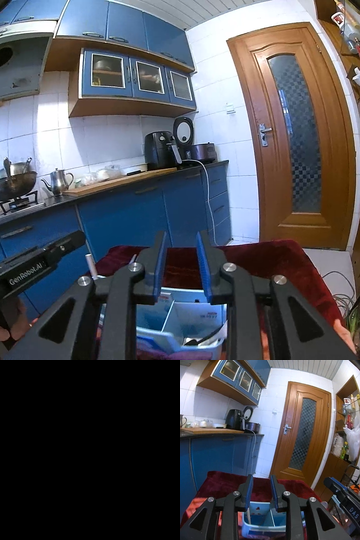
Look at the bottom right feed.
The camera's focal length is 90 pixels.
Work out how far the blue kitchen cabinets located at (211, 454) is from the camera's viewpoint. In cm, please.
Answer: I'd estimate 54 cm.
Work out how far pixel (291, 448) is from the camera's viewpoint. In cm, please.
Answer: I'd estimate 141 cm.
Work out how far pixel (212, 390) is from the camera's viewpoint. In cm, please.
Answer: I'd estimate 72 cm.
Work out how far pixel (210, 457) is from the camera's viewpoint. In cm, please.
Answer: I'd estimate 53 cm.
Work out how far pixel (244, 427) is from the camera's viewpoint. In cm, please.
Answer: I'd estimate 105 cm.
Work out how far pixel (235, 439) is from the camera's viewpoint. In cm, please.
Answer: I'd estimate 79 cm.
